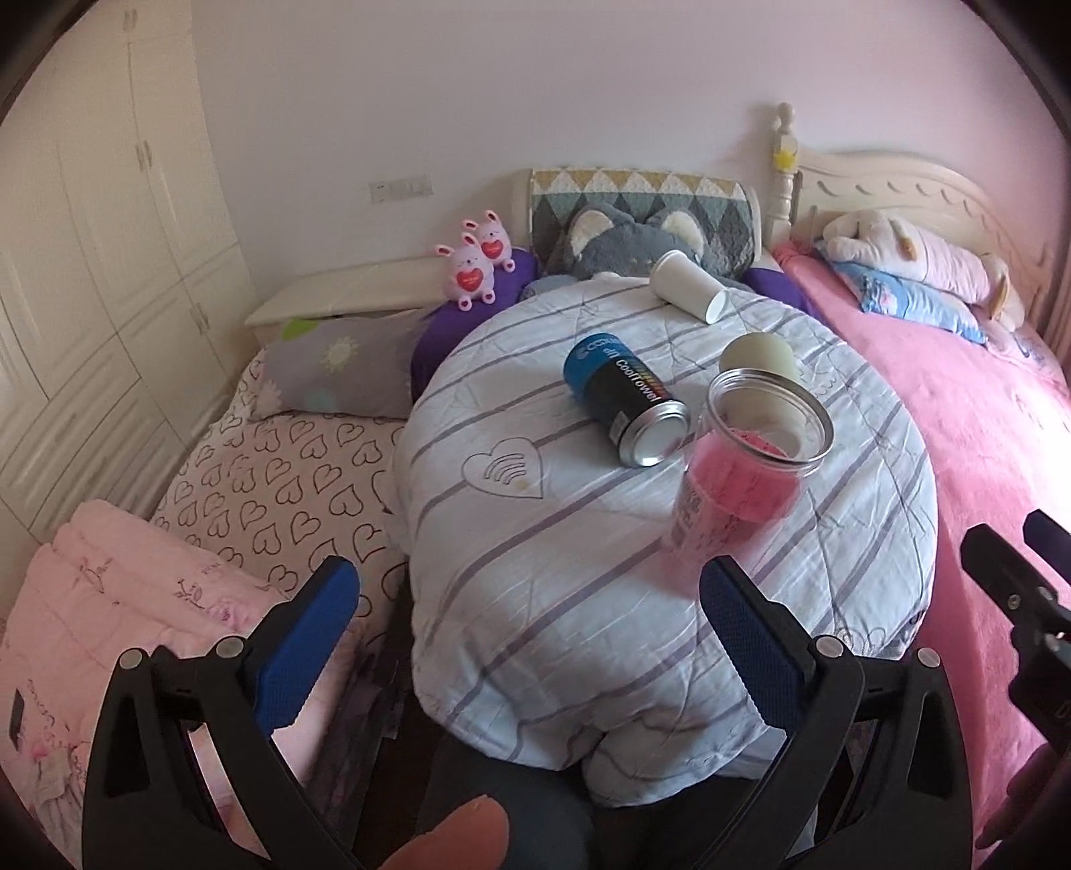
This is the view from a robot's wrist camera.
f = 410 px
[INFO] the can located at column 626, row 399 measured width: 5.8cm.
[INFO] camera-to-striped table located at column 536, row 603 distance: 24.9cm.
